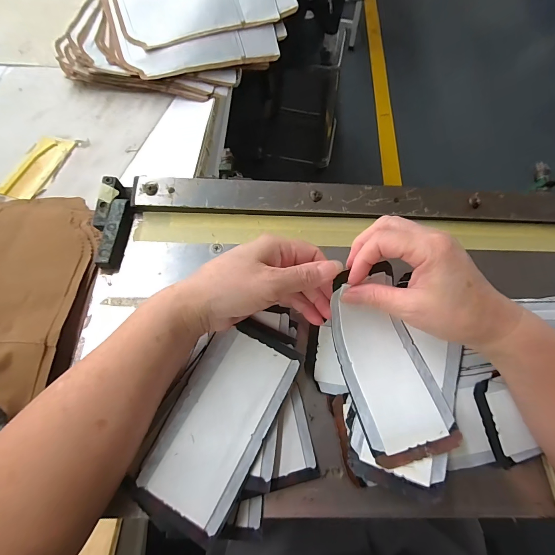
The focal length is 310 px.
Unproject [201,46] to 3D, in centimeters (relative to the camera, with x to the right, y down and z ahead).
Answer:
(-14.8, -45.3, 62.3)

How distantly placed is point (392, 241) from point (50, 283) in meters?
0.410

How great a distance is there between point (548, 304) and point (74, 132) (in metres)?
0.761

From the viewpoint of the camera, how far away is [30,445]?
18.4 cm

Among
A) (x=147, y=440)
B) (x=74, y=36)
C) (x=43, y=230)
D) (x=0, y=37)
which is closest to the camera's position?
(x=147, y=440)

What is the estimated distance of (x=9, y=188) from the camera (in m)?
0.534

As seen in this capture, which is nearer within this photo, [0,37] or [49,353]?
[49,353]

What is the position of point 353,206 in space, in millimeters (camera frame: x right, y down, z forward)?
(86, -80, 353)

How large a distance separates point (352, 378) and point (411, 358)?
0.056 metres

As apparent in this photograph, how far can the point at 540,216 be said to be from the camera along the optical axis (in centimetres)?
36.0

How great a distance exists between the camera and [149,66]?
24.11 inches

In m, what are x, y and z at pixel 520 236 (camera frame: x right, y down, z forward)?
(0.277, -0.046, 0.354)

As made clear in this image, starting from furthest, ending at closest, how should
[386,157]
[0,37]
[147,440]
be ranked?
[386,157] > [0,37] > [147,440]

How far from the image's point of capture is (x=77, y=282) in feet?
1.342

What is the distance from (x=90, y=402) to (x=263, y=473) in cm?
13.4

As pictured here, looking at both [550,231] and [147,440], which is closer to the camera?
[147,440]

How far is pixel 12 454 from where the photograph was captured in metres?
0.183

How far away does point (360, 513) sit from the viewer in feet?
0.781

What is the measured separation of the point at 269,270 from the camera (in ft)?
0.755

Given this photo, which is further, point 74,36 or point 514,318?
point 74,36

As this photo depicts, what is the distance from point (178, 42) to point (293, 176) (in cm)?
111.3

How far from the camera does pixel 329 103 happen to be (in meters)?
1.334

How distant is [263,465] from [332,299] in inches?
5.58
